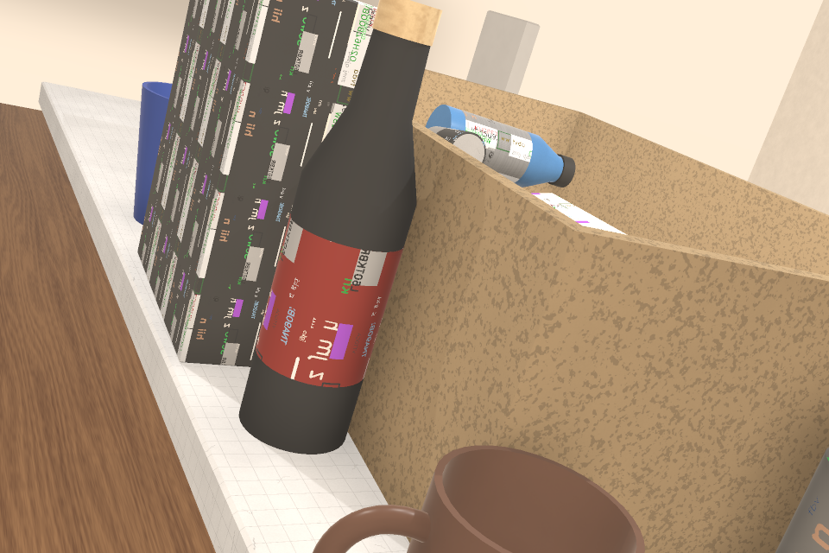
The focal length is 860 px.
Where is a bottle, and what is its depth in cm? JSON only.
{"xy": [342, 247], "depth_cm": 41.2}
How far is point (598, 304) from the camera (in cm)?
33.8
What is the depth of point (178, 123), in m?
0.577
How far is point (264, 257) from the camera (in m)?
0.498
